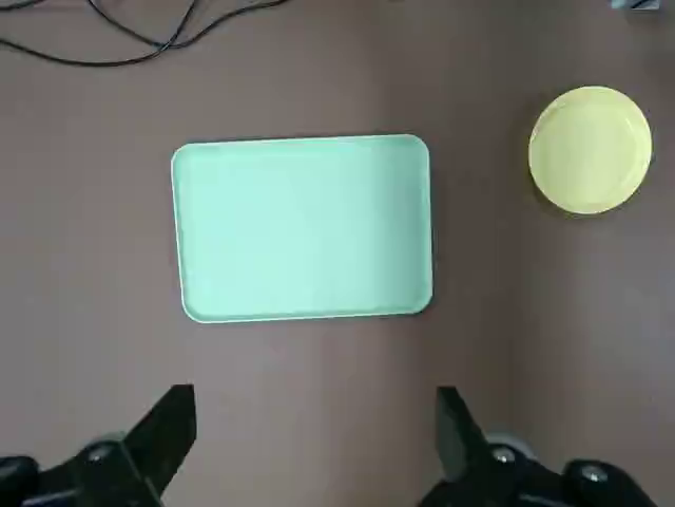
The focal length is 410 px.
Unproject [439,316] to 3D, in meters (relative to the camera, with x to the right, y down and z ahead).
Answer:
(0.157, 0.089, 0.643)

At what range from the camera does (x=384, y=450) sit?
66.3 centimetres

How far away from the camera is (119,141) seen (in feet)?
1.992

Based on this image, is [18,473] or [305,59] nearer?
[18,473]

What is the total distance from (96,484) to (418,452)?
0.665 meters

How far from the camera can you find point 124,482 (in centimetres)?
8.0

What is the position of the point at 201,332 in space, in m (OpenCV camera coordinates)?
(-0.214, 0.114, 0.638)

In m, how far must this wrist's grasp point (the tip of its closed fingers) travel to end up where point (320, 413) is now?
0.537

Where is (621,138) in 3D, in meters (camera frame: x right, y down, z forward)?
(0.428, -0.182, 0.615)

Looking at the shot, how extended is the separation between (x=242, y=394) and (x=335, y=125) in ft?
1.453

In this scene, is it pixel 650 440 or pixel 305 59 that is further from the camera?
pixel 650 440

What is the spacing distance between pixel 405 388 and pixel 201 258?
379 mm

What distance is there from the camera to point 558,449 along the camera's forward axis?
0.668 metres

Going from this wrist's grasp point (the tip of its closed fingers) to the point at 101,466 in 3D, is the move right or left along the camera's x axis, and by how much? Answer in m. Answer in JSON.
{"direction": "left", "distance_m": 0.045}

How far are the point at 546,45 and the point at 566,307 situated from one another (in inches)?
15.76

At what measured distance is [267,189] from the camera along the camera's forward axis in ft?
2.028

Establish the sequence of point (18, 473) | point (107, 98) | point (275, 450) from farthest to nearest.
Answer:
point (275, 450), point (107, 98), point (18, 473)

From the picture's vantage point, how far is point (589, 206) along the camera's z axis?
2.032ft

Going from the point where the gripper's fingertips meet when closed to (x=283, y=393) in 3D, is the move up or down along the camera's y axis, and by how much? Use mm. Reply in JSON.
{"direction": "down", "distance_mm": 162}

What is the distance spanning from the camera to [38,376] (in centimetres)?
64.0

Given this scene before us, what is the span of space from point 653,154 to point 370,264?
46.7 centimetres

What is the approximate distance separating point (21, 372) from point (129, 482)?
2.414 ft

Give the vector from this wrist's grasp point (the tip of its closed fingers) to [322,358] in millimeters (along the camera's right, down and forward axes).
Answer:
(-19, 106, 490)

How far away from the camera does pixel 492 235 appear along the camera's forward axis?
0.632m

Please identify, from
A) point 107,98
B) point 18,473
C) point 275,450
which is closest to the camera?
point 18,473

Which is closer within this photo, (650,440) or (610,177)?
(610,177)

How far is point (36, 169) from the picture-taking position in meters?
0.609
